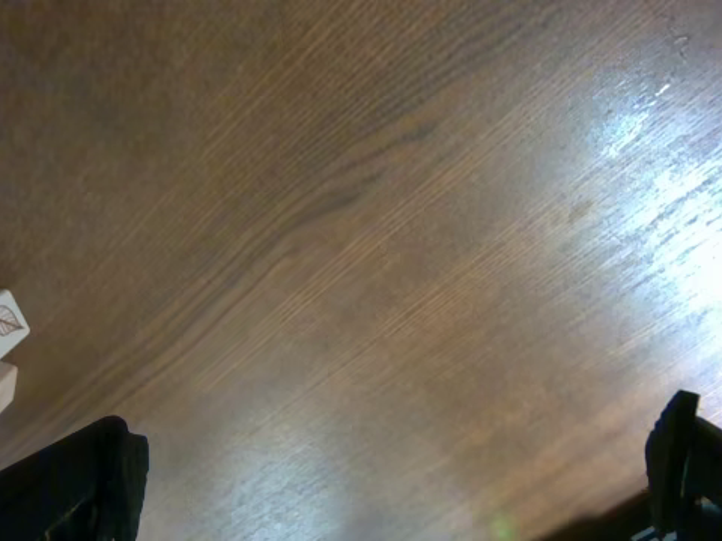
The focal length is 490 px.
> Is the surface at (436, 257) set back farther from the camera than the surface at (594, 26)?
Yes.
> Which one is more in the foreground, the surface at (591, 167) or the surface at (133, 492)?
The surface at (133, 492).
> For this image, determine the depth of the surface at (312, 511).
36.2 cm.
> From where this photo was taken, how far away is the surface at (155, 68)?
23.2 cm.
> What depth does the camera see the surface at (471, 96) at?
23.8 cm.
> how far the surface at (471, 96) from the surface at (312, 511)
30.6 cm.
